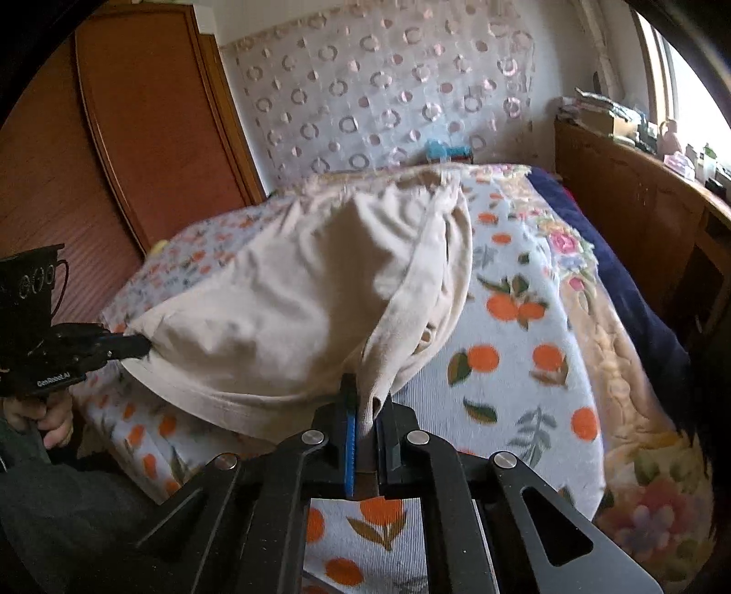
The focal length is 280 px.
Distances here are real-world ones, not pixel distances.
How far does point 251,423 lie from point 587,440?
0.661ft

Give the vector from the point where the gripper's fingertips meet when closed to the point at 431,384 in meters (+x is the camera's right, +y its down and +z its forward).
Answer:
(0.042, 0.007, 0.044)

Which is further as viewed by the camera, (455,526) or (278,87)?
(278,87)

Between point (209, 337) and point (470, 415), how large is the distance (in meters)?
0.186

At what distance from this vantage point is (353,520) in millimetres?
120

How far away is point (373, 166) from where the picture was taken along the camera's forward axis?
196.1cm

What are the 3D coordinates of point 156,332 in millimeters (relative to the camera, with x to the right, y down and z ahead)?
(-174, 15, 198)

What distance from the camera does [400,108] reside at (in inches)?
63.27

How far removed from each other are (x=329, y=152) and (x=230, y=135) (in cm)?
95.0

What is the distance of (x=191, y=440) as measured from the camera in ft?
0.556

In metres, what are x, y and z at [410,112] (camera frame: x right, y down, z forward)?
(0.330, -1.407, 1.617)

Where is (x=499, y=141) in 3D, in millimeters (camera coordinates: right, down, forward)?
(952, -1206, 1567)

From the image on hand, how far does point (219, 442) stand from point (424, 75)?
84.76 inches

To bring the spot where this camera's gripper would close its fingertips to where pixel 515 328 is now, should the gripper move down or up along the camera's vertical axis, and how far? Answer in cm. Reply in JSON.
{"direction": "up", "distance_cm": 2.7}

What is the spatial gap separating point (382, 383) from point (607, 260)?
32.90 inches

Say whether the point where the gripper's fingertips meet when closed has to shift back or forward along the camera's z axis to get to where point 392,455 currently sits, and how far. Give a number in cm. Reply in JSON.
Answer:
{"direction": "back", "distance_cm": 5.1}

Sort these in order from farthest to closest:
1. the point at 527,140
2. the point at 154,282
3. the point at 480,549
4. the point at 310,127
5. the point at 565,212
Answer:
the point at 310,127
the point at 527,140
the point at 565,212
the point at 154,282
the point at 480,549

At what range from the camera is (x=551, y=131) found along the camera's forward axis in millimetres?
1382

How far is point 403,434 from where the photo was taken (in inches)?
3.40

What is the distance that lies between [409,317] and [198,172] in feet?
4.290

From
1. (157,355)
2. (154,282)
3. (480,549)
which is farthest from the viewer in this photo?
(154,282)

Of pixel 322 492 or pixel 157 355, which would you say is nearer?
pixel 322 492

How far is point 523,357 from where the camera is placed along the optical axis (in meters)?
0.170

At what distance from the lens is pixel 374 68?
1417mm

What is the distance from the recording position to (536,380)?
15.6cm

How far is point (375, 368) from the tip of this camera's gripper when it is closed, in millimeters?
15

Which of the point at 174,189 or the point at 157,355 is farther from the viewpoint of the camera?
the point at 174,189
